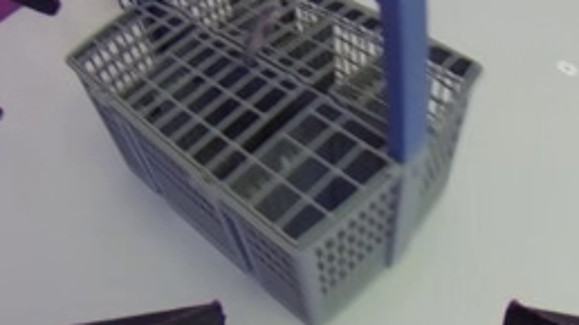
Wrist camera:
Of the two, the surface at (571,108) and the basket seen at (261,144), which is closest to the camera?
The basket seen at (261,144).
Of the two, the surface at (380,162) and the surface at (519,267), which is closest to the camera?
The surface at (380,162).
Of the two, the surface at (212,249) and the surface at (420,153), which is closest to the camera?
The surface at (420,153).
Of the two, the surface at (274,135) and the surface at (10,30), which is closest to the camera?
The surface at (274,135).
